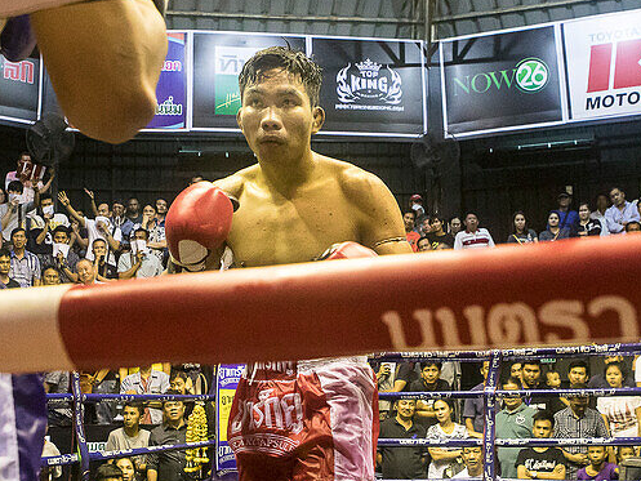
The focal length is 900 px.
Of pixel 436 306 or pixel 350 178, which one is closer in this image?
pixel 436 306

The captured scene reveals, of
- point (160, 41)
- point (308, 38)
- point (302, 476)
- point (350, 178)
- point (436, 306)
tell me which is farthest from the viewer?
point (308, 38)

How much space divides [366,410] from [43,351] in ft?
5.22

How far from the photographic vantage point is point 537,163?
13907 millimetres

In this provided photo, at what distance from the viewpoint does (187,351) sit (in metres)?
0.66

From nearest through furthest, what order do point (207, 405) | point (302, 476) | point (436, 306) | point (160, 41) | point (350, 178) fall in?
point (436, 306), point (160, 41), point (302, 476), point (350, 178), point (207, 405)

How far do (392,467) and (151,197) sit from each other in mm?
9175

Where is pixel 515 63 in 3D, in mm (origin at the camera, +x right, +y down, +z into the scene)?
(2740, -2497, 12675)

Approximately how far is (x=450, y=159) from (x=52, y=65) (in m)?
12.4

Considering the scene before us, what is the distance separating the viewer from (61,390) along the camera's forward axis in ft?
21.8

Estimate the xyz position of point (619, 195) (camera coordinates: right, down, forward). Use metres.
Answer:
(3.82, -0.58, 11.61)

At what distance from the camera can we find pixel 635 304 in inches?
22.8

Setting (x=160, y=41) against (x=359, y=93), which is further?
(x=359, y=93)

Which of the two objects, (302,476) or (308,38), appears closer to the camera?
(302,476)

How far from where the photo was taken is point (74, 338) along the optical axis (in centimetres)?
68

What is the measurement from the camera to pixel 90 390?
615 centimetres

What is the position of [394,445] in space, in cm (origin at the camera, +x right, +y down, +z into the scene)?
(42, 117, 518)

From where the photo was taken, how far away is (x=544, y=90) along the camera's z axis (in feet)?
41.2

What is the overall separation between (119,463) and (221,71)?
831 cm

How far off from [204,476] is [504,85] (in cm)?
880

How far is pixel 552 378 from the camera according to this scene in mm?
6266

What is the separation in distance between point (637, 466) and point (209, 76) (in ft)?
29.5

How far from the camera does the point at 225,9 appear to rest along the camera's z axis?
14376 mm
